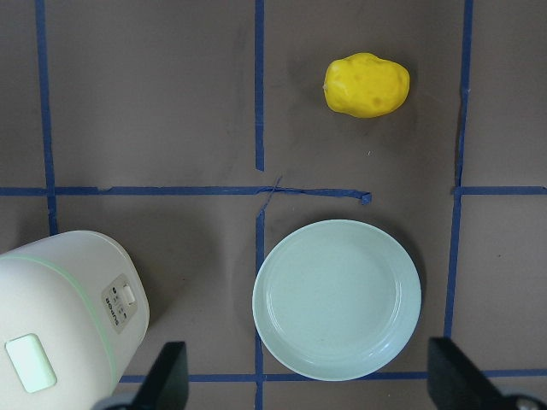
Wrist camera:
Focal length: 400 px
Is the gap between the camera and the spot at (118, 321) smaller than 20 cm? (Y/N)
N
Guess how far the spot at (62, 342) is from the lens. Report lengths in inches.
11.9 in
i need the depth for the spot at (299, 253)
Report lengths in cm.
46.9 cm
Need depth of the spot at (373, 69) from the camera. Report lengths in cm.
40.1 cm
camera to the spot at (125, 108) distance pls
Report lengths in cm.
45.3 cm
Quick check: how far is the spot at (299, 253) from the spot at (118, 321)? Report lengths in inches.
8.2 in
